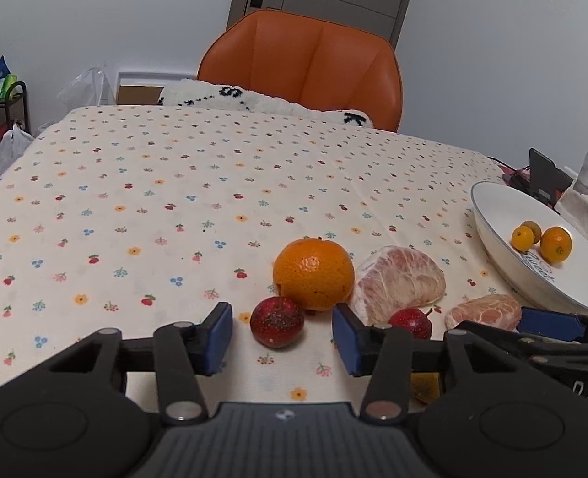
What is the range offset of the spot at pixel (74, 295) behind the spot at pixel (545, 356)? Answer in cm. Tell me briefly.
by 4.3 centimetres
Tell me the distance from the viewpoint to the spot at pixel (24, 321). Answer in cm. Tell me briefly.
Roughly 12.8 centimetres from the viewpoint.
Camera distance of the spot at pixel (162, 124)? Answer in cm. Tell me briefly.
About 35.1 centimetres from the camera.
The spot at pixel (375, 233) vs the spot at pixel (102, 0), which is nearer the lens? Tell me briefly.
The spot at pixel (375, 233), by the look of it.
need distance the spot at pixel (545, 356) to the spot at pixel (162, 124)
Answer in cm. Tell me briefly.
Close to 39.5 centimetres.
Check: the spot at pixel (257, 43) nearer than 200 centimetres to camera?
Yes.
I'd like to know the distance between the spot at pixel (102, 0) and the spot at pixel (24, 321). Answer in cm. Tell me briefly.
Somewhere around 162.4 centimetres.
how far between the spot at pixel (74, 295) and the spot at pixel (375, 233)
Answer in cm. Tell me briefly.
About 21.7 centimetres.
